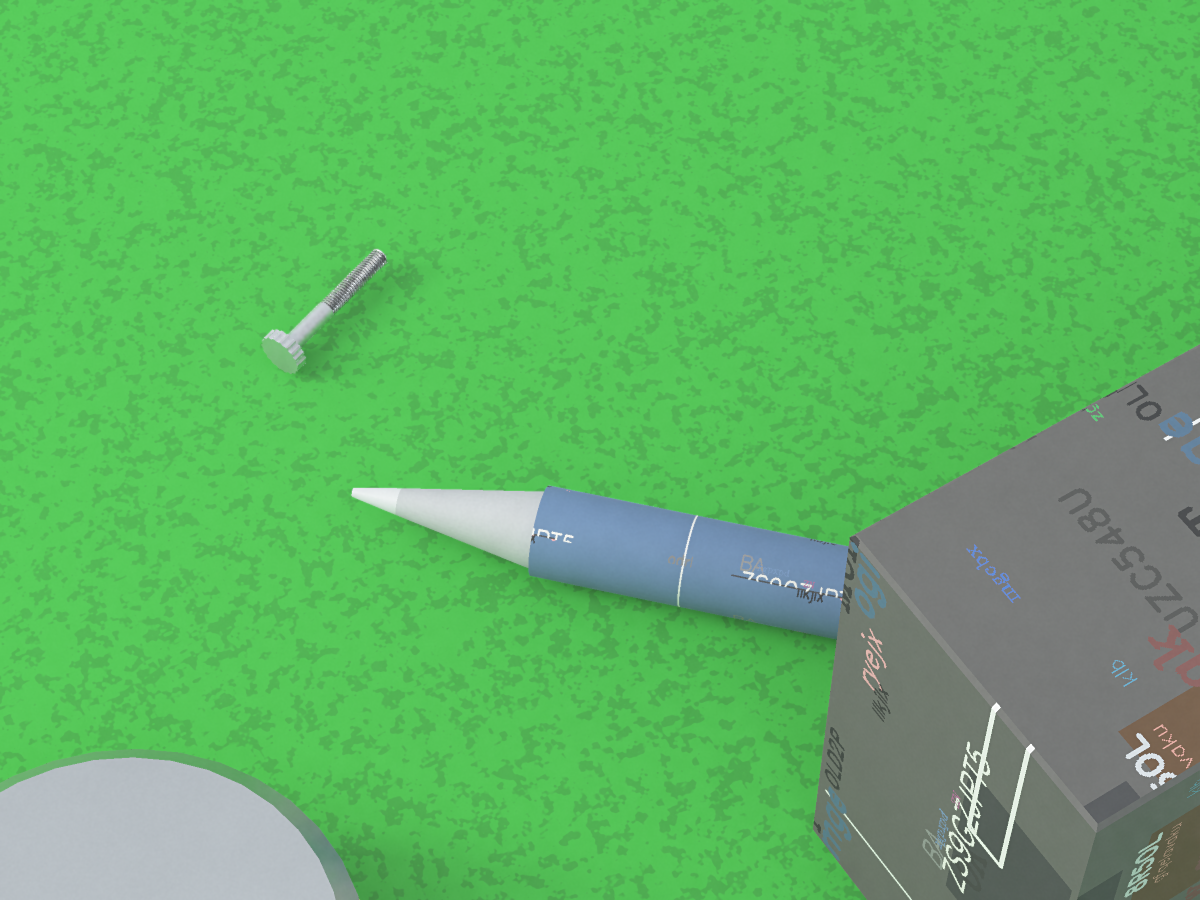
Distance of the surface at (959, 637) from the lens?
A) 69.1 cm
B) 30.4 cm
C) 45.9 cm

C)

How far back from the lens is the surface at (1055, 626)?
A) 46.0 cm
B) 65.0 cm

A)

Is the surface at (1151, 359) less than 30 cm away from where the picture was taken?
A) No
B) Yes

A)

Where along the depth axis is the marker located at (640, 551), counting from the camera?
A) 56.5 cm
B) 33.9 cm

A)

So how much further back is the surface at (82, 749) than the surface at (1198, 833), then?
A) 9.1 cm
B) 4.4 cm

A)

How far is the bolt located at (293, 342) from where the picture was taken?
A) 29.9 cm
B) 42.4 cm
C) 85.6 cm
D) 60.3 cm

D)

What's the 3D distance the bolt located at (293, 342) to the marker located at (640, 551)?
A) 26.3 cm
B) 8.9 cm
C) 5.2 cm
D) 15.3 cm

B)

